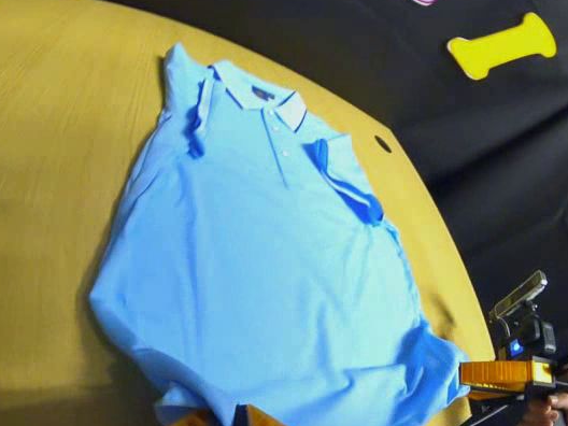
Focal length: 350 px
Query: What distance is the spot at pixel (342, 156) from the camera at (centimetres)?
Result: roughly 50.4 cm
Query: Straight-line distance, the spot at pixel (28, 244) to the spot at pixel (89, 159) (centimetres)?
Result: roughly 9.5 cm
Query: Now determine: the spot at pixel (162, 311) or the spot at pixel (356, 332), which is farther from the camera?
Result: the spot at pixel (356, 332)
